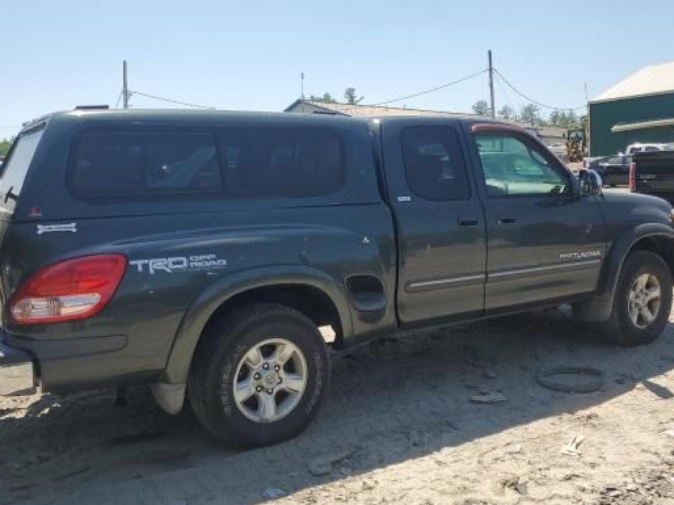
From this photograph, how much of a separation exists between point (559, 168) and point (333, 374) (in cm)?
239

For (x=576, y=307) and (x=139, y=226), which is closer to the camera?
(x=139, y=226)

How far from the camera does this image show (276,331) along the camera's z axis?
376 centimetres

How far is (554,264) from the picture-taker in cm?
511

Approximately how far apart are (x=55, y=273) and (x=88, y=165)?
0.60 meters

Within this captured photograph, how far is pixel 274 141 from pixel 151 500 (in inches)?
83.7

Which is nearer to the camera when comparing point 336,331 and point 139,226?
point 139,226

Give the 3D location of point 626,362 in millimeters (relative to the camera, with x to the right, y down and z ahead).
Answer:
(2324, 887, 5378)

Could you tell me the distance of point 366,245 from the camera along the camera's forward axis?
413 cm

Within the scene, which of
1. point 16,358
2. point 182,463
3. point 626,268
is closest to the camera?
point 16,358

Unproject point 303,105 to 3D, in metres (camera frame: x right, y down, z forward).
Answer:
(-1.55, -6.78, 30.90)

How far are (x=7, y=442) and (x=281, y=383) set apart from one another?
177 cm

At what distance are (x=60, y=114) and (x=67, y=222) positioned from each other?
24.5 inches

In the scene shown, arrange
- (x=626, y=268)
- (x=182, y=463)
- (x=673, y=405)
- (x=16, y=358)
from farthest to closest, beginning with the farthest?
(x=626, y=268)
(x=673, y=405)
(x=182, y=463)
(x=16, y=358)

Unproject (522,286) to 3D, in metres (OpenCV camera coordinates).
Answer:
(1.38, 0.25, 4.97)

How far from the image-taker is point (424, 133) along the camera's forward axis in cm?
467

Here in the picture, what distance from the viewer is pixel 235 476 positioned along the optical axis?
3.54 meters

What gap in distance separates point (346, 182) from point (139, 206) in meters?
1.34

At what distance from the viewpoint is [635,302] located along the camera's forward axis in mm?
5711

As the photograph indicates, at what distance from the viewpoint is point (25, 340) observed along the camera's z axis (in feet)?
10.5

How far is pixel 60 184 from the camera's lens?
330 centimetres

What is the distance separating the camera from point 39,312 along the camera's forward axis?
10.4 ft

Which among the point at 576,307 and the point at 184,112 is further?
the point at 576,307
